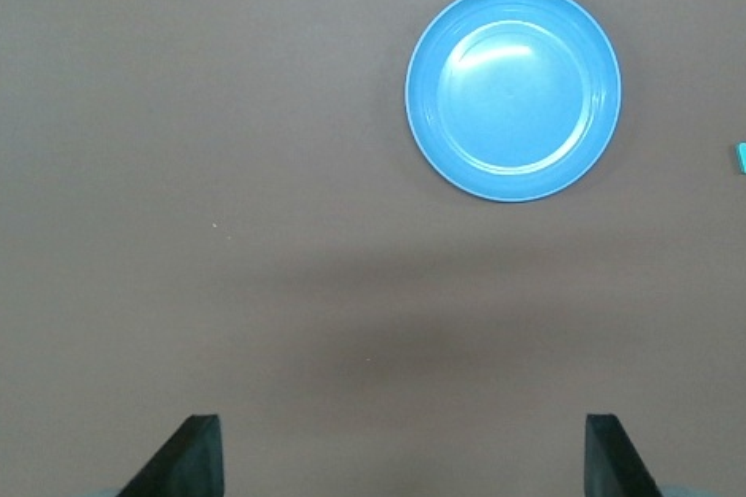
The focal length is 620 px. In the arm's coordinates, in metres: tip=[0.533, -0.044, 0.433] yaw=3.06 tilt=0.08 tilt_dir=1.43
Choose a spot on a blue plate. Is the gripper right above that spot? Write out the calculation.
Blue plate: at (511, 92)
Spot straight below the gripper: (435, 186)
Offset right in the picture ≈ 0.073 m
Offset up in the picture ≈ 0.087 m
Picture right, in the arm's axes = (cos(yaw), sin(yaw)) = (cos(3.06), sin(3.06)) = (-0.997, 0.082)
Picture up, in the arm's axes = (-sin(yaw), cos(yaw)) = (-0.082, -0.997)
Move = offset right × picture right + offset up × picture up = 0.073 × (-0.997, 0.082) + 0.087 × (-0.082, -0.997) = (-0.080, -0.081) m
New position = tip + move = (0.533, -0.044) + (-0.080, -0.081) = (0.453, -0.125) m
Length of the move = √((-0.080)² + (-0.081)²) = 0.114 m
Lined up (within 0.02 m)? 0.114 ≥ 0.02, so no
